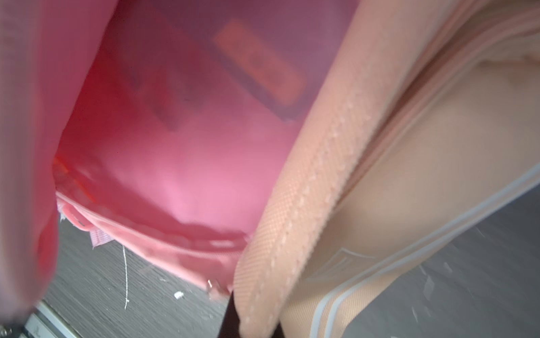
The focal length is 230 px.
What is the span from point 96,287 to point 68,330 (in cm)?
6.4

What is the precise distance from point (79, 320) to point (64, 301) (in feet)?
0.108

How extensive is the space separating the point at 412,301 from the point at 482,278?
0.204 feet

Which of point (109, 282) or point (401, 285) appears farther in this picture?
point (109, 282)

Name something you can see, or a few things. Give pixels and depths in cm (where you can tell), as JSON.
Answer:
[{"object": "orange label", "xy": [255, 66], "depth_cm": 18.1}, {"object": "peach pencil case", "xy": [396, 182]}, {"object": "backpack", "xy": [185, 175]}]

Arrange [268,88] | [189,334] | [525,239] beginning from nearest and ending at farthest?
[268,88], [525,239], [189,334]

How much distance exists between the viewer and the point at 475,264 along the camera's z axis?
0.218 meters

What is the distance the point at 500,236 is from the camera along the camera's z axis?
21.7cm

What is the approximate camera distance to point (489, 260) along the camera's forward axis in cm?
21.7

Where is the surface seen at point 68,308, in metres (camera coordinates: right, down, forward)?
(-0.262, 0.169, 0.279)

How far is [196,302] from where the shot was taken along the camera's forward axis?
25.3 cm

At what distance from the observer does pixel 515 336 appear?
0.210 m

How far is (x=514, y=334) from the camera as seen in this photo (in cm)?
21.0

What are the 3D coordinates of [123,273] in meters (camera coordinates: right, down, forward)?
(-0.182, 0.120, 0.270)

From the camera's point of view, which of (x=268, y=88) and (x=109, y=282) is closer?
(x=268, y=88)

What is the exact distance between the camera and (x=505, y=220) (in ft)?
0.714

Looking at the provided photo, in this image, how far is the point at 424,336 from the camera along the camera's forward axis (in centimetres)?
21.8

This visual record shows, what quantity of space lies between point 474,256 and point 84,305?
17.12 inches
